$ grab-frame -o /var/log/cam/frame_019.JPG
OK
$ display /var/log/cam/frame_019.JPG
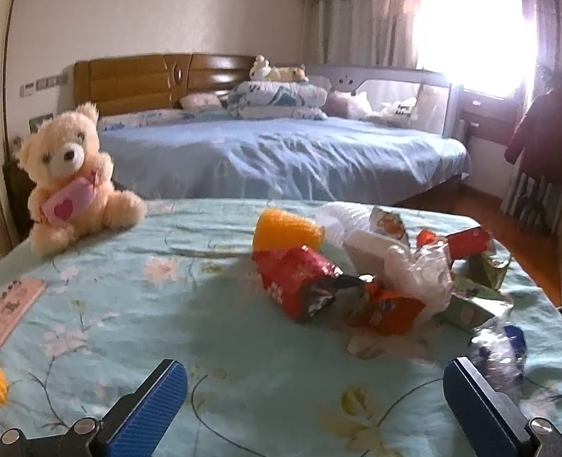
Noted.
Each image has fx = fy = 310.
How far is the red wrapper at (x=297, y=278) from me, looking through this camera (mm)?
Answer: 270 millimetres
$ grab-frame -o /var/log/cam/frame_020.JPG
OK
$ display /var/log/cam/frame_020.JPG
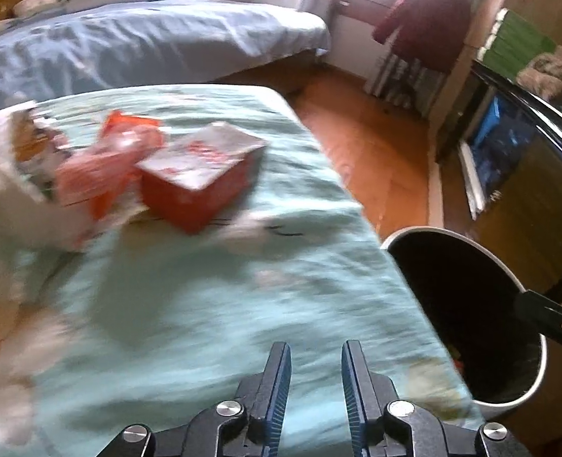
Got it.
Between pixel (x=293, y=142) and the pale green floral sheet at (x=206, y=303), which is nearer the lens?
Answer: the pale green floral sheet at (x=206, y=303)
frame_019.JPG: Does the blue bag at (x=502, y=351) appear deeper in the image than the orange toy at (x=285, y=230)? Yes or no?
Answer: no
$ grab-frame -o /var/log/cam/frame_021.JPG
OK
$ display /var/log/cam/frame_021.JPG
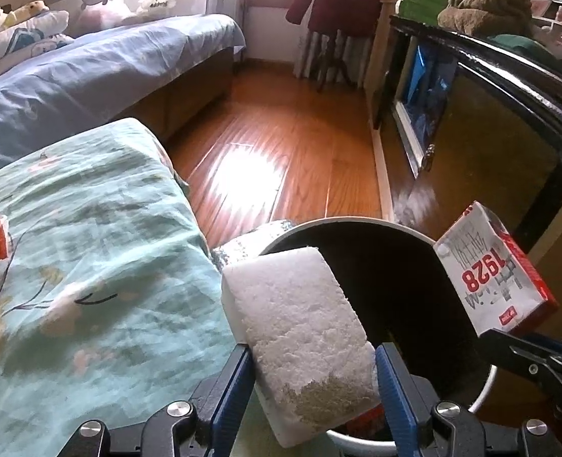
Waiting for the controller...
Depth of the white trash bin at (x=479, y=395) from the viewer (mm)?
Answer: 152 millimetres
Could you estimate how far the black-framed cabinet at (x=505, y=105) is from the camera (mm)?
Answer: 301 millimetres
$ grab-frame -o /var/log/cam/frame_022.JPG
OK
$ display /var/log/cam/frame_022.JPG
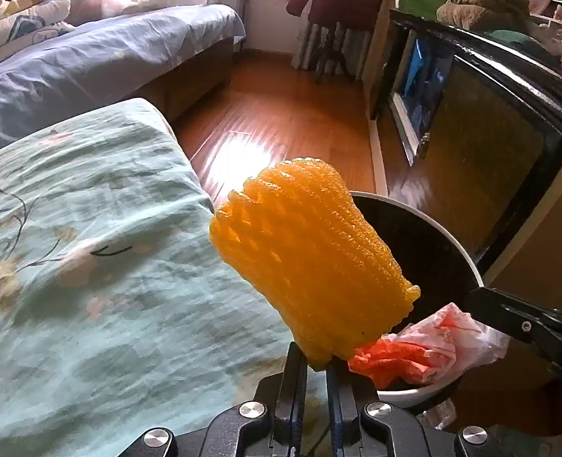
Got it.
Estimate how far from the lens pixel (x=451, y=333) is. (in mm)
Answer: 143 millimetres
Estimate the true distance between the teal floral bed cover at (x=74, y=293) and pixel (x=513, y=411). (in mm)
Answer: 905 millimetres
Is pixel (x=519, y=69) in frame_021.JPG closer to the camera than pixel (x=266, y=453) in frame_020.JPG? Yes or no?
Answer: no
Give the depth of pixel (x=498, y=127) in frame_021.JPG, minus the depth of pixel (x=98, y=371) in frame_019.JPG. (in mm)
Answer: 117 millimetres
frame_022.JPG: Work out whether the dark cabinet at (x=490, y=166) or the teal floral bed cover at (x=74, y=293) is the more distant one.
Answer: the dark cabinet
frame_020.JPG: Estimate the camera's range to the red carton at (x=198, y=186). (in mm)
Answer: 164 millimetres
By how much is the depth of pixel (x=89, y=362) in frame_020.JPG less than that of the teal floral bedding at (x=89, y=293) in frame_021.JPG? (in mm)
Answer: 39 millimetres
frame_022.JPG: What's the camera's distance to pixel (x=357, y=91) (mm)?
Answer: 1963 millimetres
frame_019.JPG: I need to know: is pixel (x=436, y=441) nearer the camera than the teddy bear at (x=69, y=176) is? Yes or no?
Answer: yes
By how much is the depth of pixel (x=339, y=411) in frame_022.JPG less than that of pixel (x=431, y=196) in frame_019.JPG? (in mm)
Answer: 1332 millimetres
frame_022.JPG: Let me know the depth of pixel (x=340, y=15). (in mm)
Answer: 1679 millimetres
